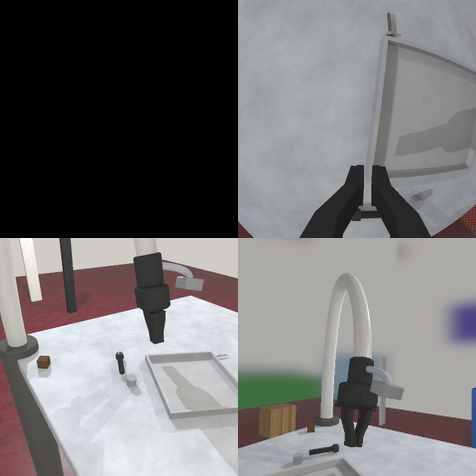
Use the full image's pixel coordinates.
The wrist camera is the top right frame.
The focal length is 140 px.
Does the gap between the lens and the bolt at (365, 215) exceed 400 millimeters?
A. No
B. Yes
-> A. No
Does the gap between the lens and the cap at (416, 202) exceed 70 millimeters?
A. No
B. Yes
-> B. Yes
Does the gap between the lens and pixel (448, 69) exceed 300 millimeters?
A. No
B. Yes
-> A. No
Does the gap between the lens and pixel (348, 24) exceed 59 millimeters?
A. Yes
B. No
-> A. Yes
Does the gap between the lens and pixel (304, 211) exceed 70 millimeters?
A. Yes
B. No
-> A. Yes
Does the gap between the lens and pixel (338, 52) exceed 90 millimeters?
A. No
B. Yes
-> B. Yes
